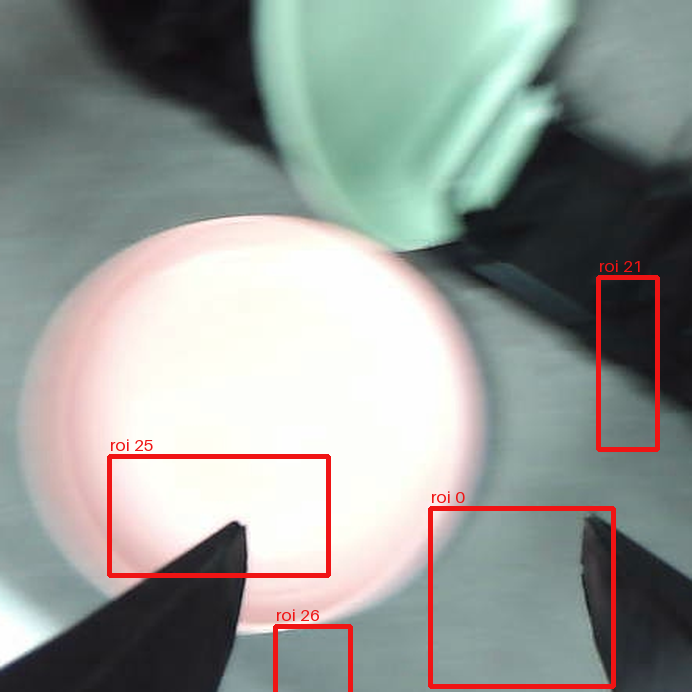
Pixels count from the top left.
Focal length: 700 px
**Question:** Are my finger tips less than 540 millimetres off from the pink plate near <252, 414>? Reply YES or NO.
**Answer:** YES.

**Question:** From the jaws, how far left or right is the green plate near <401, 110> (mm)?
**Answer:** Left: 6 millimetres.

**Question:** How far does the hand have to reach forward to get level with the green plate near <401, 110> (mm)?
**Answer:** ~263 millimetres.

